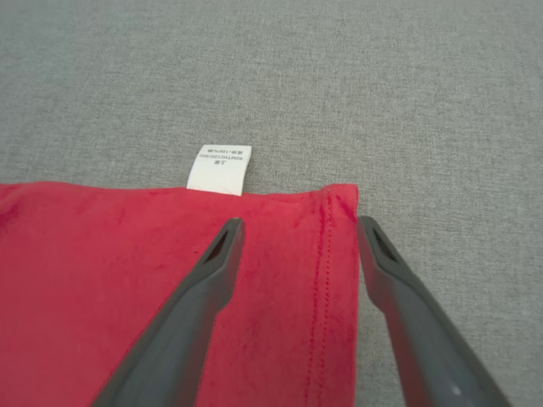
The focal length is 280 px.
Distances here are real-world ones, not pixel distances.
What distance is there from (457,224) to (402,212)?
0.092ft

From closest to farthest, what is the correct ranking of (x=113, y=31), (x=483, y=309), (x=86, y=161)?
(x=483, y=309)
(x=86, y=161)
(x=113, y=31)

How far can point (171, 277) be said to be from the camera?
13.1cm

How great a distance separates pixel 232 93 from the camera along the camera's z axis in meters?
0.164

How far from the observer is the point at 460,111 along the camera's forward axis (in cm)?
15.4

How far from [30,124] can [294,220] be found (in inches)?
6.42

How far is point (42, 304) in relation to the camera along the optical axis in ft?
0.431

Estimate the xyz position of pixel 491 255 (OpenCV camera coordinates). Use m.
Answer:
(0.108, 0.026, 0.130)

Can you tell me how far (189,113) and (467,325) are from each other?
0.178m

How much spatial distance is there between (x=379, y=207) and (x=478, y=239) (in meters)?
0.052

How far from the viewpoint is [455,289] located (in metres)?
0.127

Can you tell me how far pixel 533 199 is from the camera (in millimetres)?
138

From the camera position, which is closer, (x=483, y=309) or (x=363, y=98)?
(x=483, y=309)

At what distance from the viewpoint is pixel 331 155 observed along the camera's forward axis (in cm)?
14.9

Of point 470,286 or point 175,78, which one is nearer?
point 470,286

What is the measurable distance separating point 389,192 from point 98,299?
0.149 m

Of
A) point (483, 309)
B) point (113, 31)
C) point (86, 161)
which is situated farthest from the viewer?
point (113, 31)

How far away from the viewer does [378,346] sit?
0.123 m

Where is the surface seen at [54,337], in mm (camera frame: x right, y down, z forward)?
(-97, 60, 126)

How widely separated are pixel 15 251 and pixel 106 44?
0.440 ft

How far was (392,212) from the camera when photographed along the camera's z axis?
0.138 m

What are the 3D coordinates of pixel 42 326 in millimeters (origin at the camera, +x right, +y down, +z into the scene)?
(-103, 55, 128)

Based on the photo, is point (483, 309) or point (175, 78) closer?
point (483, 309)
